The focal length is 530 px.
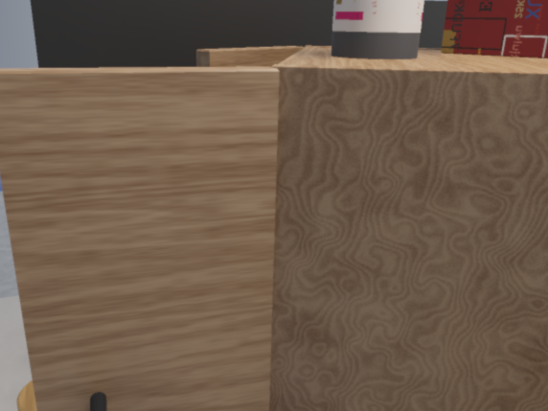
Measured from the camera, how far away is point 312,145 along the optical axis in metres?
0.249

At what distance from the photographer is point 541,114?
234 mm

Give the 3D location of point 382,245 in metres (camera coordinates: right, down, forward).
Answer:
(0.053, 0.020, 0.261)

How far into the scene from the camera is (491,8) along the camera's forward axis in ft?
1.197

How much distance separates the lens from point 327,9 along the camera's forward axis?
74.9 cm

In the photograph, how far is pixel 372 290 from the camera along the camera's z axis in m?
0.270

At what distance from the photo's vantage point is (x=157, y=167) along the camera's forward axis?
0.232m

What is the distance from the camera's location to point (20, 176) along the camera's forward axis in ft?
0.706

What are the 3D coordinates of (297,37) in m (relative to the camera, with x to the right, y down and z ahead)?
(0.032, -0.236, 0.752)

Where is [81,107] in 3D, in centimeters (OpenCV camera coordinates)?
(-7.9, -4.0, 21.4)

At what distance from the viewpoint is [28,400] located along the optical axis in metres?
0.404

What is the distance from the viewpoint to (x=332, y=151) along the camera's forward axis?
0.249 metres
